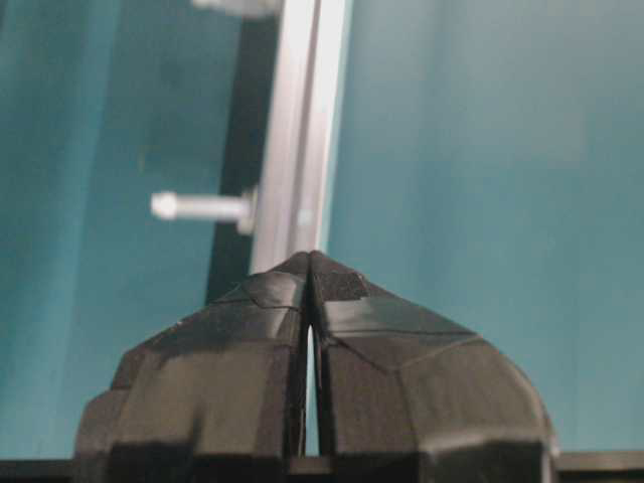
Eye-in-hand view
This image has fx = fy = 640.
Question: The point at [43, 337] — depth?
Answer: 12.6 inches

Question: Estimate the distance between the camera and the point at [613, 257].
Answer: 12.8 inches

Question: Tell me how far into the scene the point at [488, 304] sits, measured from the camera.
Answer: 13.2 inches

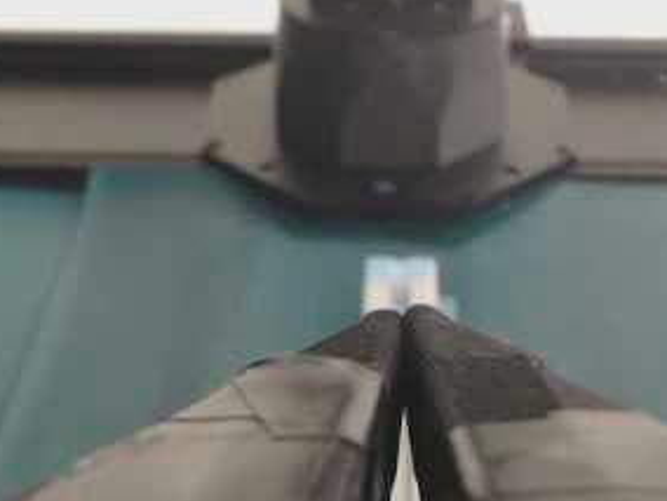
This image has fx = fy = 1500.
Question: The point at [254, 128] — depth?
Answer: 26.7 inches

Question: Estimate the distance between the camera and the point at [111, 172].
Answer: 26.2 inches

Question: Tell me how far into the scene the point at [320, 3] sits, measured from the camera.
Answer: 23.8 inches

